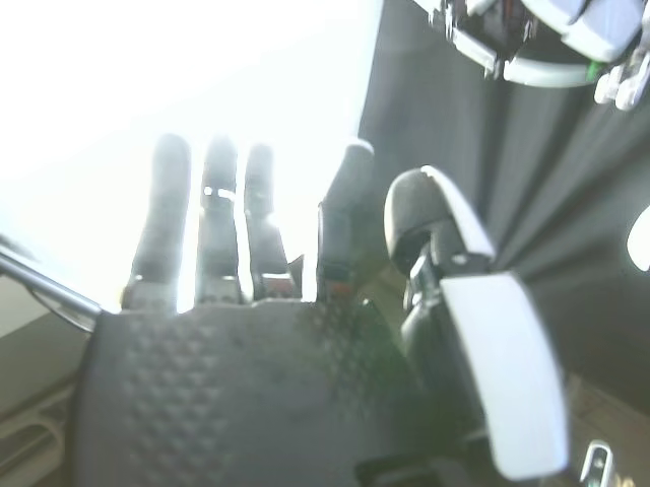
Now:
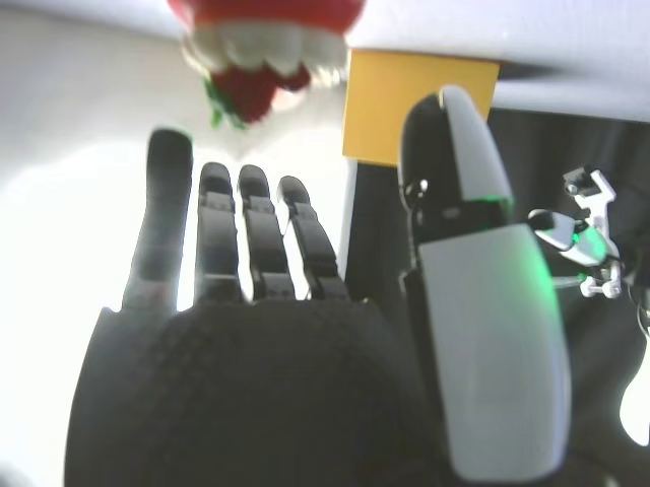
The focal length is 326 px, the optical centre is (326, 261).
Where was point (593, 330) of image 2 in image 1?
[615, 196]
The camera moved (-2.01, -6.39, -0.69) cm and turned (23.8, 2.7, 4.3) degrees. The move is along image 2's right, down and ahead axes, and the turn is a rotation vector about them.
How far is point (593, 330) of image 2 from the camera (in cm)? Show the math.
In image 1: (615, 196)
Lens distortion: too large to triangulate
Depth ~ 82.6 cm
